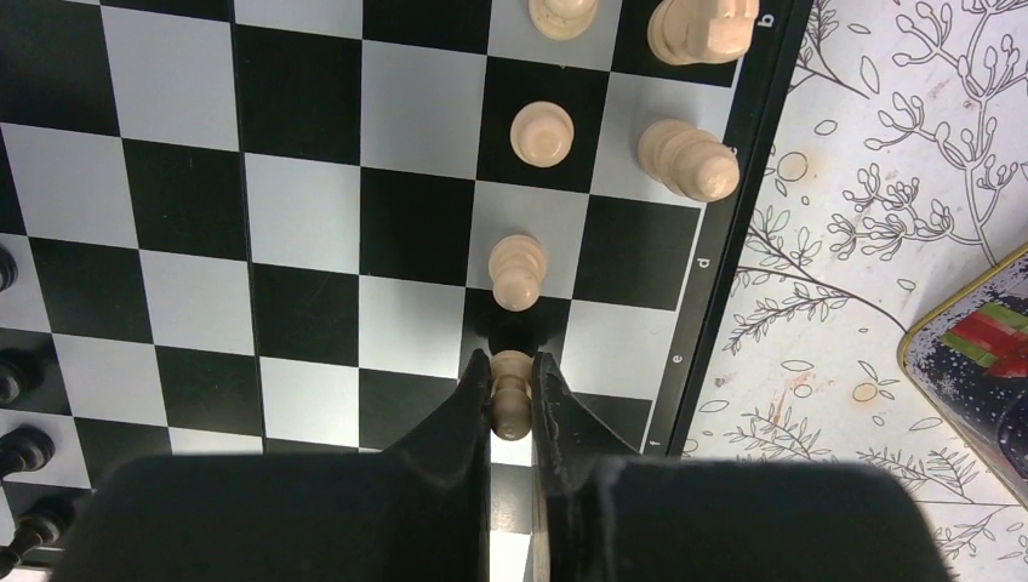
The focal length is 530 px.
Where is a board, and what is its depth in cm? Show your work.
Position in the image: (269, 187)
Opposite edges: (18, 269), (732, 269)
Size in the image = 732 − 18 = 714 px
True size ≈ 21.1 cm
Distance = focal length × true size / size in the image = 530 × 21.1 / 714 = 15.7 cm
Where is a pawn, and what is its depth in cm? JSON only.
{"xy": [515, 257], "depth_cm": 13.6}
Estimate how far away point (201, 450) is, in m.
0.185
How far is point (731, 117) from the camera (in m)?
0.137
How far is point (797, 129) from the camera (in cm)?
15.3
